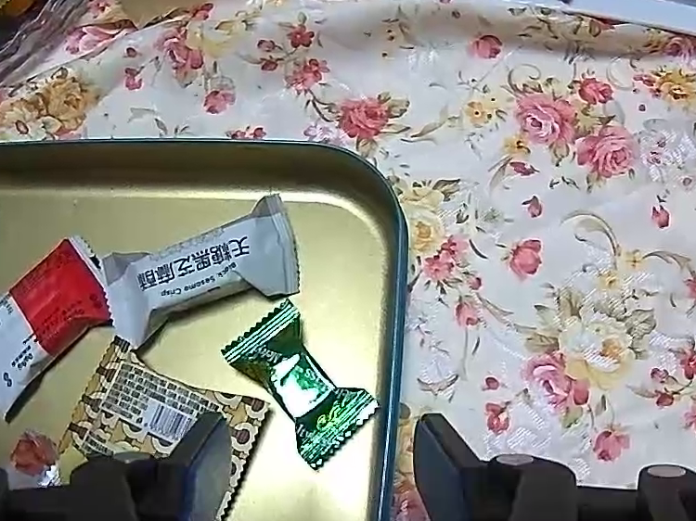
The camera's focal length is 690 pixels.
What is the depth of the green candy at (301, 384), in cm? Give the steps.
Real span ≈ 5.7 cm
Opposite edges: (253, 326), (347, 439)
Span in the image = √((347 - 253)² + (439 - 326)²) = 147 px
Depth = focal length · real span / span in the image = 690 · 5.7 / 147 = 26.8 cm
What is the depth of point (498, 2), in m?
0.300
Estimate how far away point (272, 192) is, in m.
0.300
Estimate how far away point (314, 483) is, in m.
0.253
